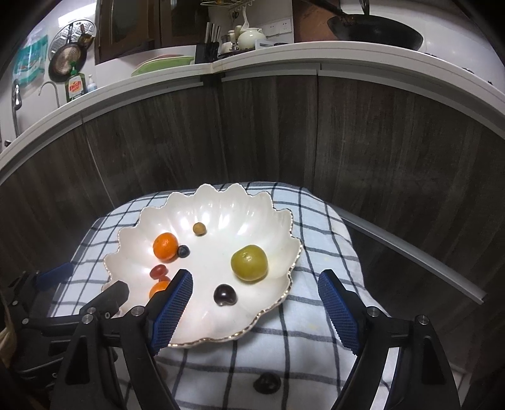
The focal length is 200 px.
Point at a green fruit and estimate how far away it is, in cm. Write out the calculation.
Position in the image: (249, 262)
Endpoints: (233, 273), (266, 256)
Apparent size = √((266 − 233)² + (273 − 256)²) = 37 px
True size ≈ 4.7 cm
Distance = focal length × true size / apparent size = 200 × 4.7 / 37 = 25.4 cm
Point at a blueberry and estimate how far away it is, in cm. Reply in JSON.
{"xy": [183, 251], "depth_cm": 29.5}
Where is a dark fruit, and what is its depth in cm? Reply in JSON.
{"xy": [267, 382], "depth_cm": 13.9}
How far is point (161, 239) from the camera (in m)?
0.28
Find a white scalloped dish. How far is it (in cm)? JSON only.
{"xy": [221, 205], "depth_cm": 34.5}
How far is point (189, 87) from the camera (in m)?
0.49
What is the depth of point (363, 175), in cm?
36.1
